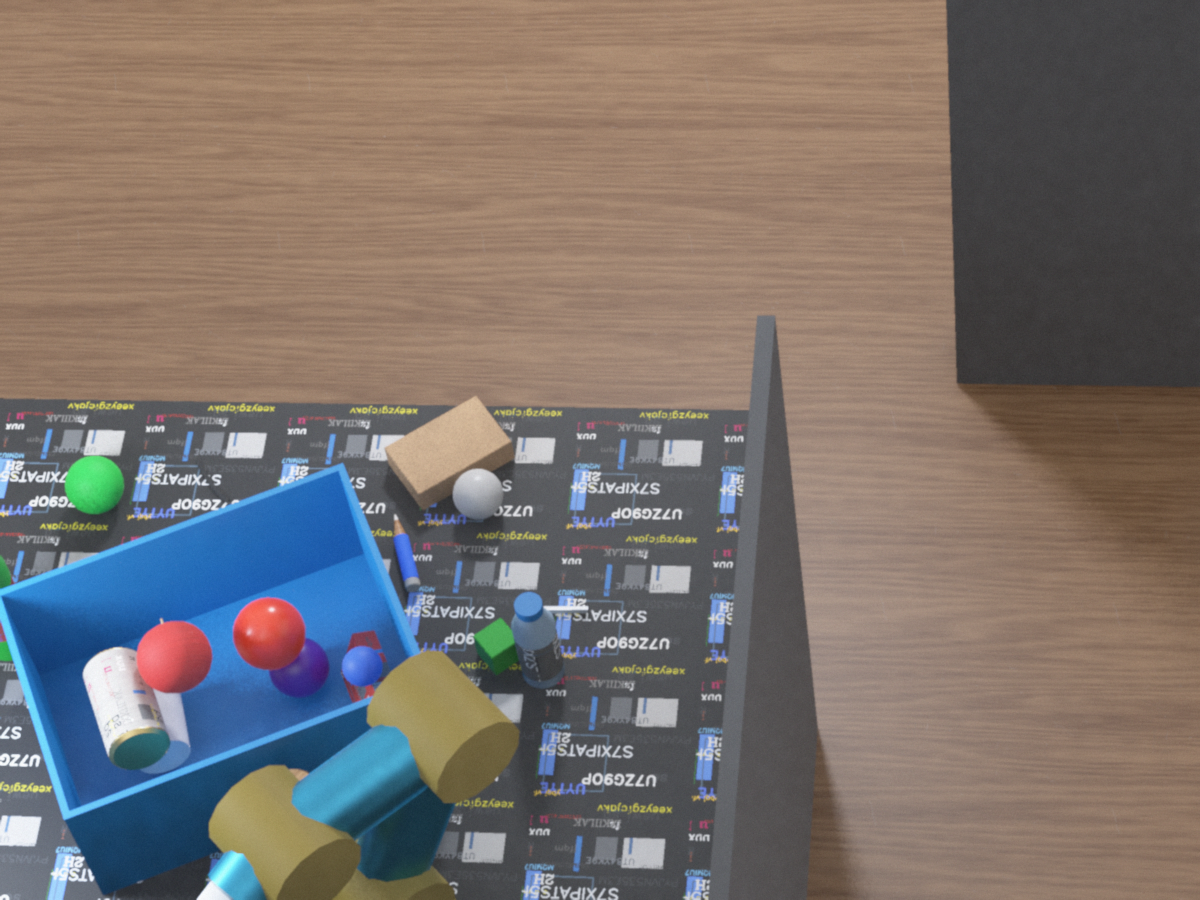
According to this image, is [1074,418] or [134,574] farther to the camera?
[1074,418]

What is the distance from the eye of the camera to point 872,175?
4818 mm

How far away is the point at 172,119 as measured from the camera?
503.3 centimetres

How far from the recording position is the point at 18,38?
516.8 centimetres

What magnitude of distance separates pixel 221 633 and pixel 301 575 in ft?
0.365

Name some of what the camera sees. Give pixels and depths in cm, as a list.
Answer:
- bottle [537, 642]: 341.9 cm
- can [126, 710]: 335.2 cm

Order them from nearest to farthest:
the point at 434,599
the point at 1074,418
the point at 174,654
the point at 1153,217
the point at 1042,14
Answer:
1. the point at 174,654
2. the point at 434,599
3. the point at 1042,14
4. the point at 1153,217
5. the point at 1074,418

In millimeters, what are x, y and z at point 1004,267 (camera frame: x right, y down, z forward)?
(548, -247, 4348)

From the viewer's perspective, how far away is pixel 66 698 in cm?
355.1

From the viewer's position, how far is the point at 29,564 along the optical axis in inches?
144.22

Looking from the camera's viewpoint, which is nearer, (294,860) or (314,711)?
(294,860)

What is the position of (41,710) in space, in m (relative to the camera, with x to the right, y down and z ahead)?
(-0.593, 0.277, 3.409)

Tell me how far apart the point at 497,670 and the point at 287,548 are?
274 mm

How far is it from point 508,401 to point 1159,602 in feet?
3.220

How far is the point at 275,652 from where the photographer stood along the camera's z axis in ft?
11.216

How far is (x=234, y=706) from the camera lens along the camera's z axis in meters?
3.522

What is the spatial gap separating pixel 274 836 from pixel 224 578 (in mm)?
549

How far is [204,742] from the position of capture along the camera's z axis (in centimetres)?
350.0
